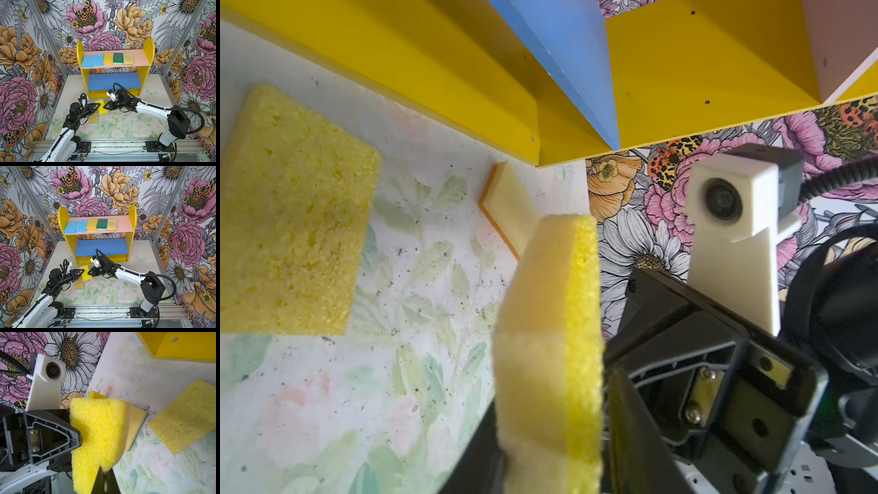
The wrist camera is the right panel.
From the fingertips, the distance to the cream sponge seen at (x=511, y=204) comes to 32 cm.
